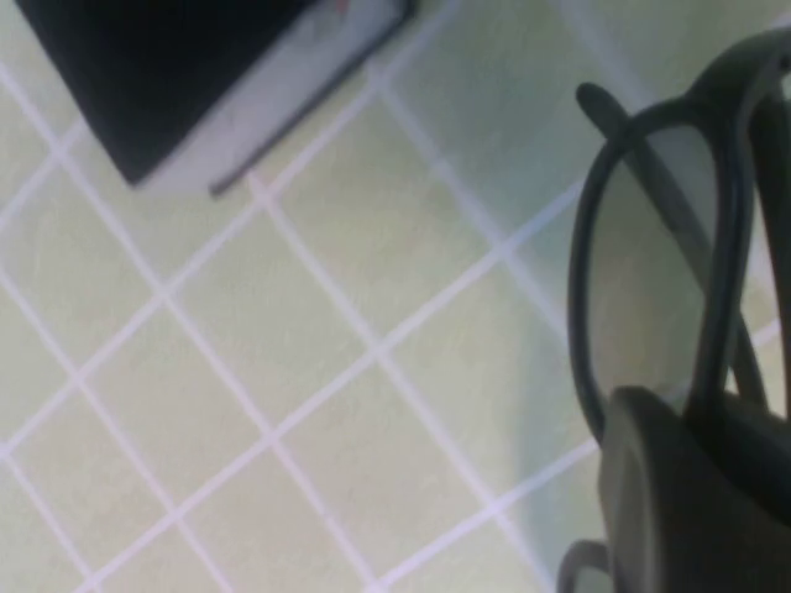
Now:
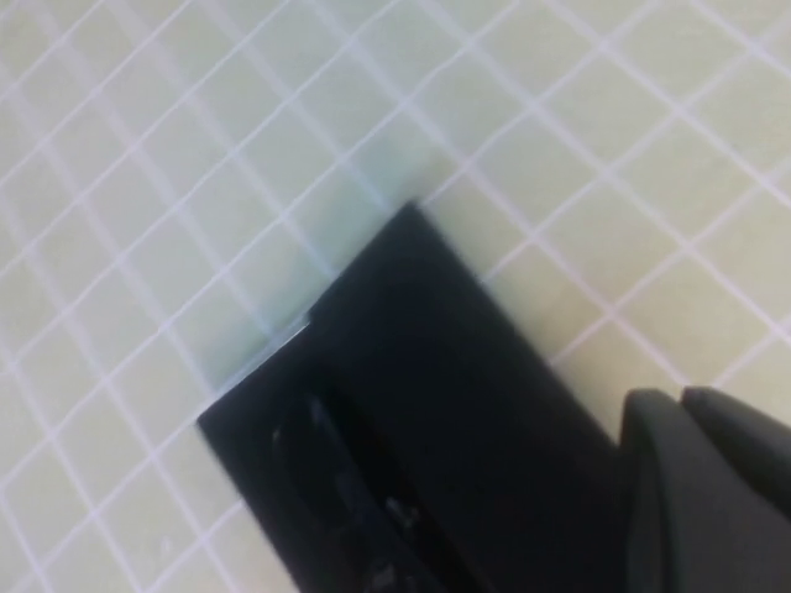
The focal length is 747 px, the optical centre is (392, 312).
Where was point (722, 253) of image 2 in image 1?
out of view
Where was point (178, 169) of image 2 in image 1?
out of view
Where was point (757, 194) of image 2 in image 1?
out of view
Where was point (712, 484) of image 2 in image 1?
on the gripper
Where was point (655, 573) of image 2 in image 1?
on the gripper
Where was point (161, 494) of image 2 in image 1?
out of view
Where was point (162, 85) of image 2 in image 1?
out of view
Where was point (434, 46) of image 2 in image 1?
out of view
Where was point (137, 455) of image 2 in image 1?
out of view
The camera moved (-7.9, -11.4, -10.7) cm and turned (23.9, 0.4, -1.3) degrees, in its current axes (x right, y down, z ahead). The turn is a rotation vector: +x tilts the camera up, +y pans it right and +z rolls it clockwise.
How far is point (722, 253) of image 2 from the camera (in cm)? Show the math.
Same point in image 1: out of view, so can't triangulate
Depth ≈ 33.0 cm
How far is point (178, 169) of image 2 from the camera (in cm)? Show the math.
Same point in image 1: out of view, so can't triangulate
Depth ≈ 42.7 cm
